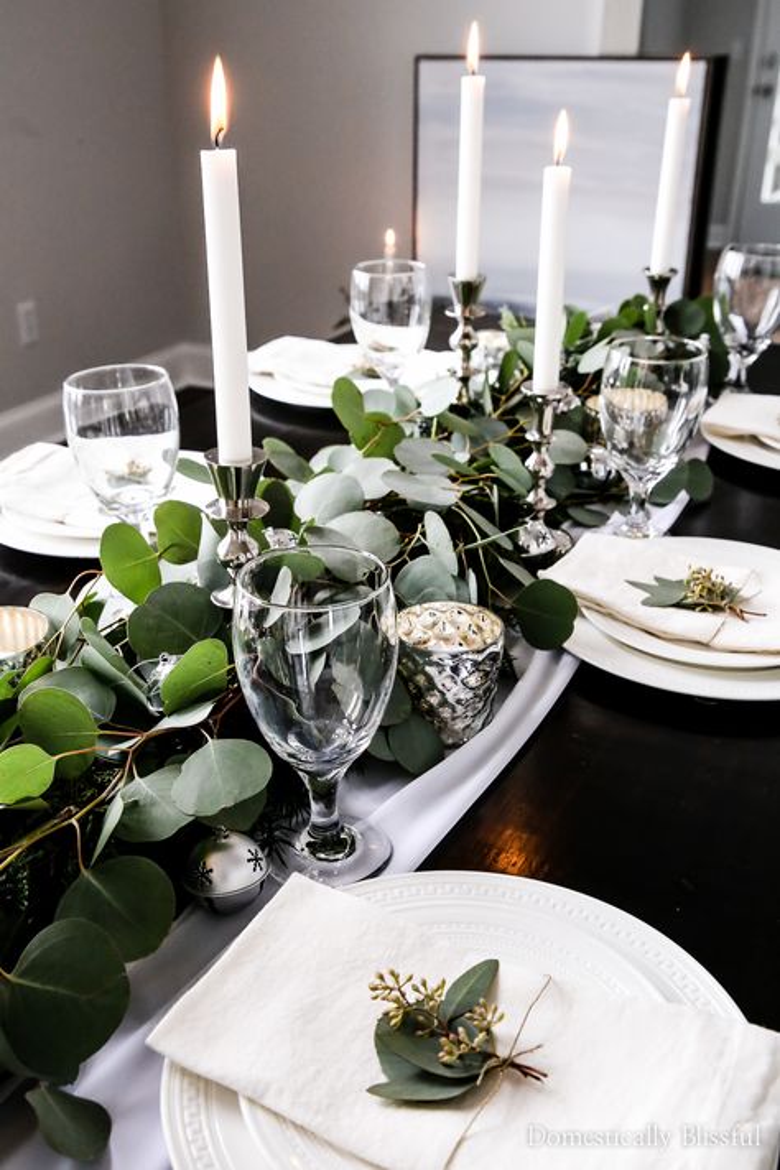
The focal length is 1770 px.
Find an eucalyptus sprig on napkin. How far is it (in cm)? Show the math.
Pixel: (441, 1035)
Endpoints: (374, 1044), (524, 1024)
Size in the image = √((524 - 374)² + (1044 - 1024)²) = 151 px
True size ≈ 6.9 cm
Depth = focal length × true size / size in the image = 1770 × 6.9 / 151 = 80.9 cm
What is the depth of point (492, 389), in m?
1.559
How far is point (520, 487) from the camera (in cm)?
130.4
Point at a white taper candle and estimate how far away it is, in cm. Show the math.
Pixel: (227, 285)
Endpoints: (218, 58), (234, 463)
Size in the image = √((234 - 218)² + (463 - 58)²) = 405 px
True size ≈ 23.2 cm
Depth = focal length × true size / size in the image = 1770 × 23.2 / 405 = 101.4 cm
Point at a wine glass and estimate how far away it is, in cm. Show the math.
Pixel: (320, 683)
Endpoints: (306, 548), (339, 884)
Size in the image = √((339 - 306)² + (884 - 548)²) = 338 px
True size ≈ 17.4 cm
Depth = focal length × true size / size in the image = 1770 × 17.4 / 338 = 91.1 cm
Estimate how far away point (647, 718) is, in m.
1.119
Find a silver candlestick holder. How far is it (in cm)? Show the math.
Pixel: (542, 473)
Endpoints: (540, 555), (545, 390)
Size in the image = √((545 - 540)² + (555 - 390)²) = 165 px
True size ≈ 12.1 cm
Depth = focal length × true size / size in the image = 1770 × 12.1 / 165 = 129.8 cm
